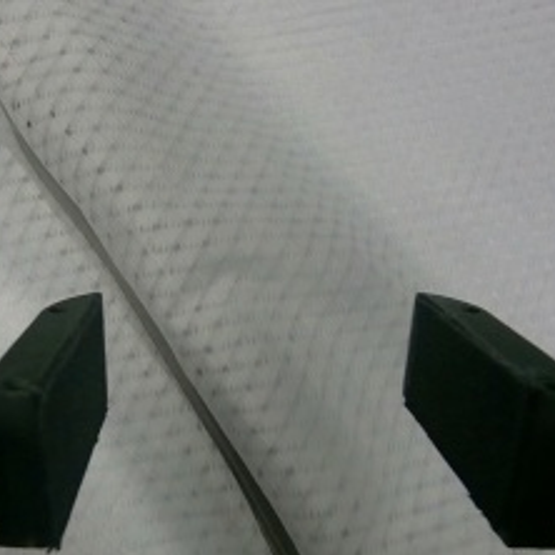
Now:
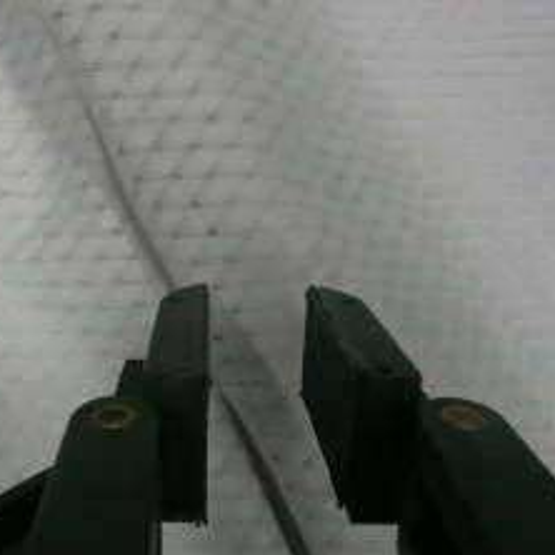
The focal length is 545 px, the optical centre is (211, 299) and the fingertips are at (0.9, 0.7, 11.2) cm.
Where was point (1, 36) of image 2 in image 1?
out of view
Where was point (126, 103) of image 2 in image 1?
[14, 70]
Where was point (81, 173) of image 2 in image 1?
[5, 151]
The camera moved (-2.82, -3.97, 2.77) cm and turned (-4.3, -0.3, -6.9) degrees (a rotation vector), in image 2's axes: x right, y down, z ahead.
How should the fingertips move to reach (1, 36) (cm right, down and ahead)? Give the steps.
Same point in image 1: out of view, so can't triangulate
Depth by eye ≈ 14.1 cm
Right of the camera = (x - centre x) × depth / focal length = (1 - 211) × 14.1 / 545 = -5.4 cm
Down from the camera = (y - centre y) × depth / focal length = (36 - 299) × 14.1 / 545 = -6.8 cm
From the fingertips = (right, down, depth) - fingertips = (-5.4, -6.8, 14.1) - (0.9, 0.7, 11.2) = (-6.3, -7.5, 2.9) cm
Would closing now pinch that exact spot? no
